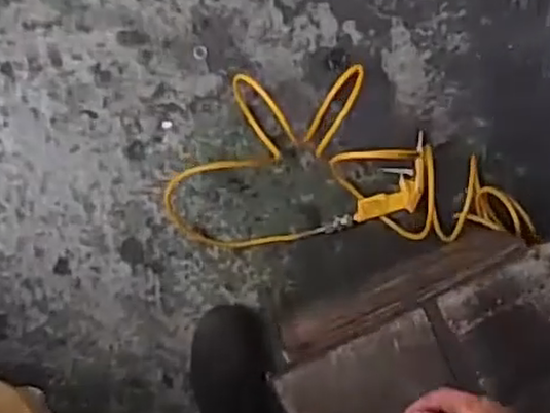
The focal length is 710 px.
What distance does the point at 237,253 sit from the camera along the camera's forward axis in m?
1.138

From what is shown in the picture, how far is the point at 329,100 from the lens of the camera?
1.099 m

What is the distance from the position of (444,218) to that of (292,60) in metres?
0.350

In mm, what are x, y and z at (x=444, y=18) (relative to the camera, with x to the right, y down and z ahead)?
(270, -299, 1116)

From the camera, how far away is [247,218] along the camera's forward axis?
44.75 inches

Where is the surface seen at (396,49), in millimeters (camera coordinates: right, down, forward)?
(193, -249, 1122)

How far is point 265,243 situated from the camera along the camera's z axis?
1138mm

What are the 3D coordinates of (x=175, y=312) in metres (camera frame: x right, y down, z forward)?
(-0.157, 0.168, 1.137)

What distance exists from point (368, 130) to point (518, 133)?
0.266m

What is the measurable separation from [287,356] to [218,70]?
46.3 centimetres

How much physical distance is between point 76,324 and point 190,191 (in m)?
0.273

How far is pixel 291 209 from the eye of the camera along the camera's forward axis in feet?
3.733

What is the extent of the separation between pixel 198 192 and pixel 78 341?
29.9 cm

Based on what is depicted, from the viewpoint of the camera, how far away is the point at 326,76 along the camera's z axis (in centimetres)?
112.5

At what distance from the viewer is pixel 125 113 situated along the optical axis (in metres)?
1.119

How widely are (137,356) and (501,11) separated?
0.802m

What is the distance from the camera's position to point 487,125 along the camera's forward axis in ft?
3.737

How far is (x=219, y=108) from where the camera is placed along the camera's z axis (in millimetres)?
1124
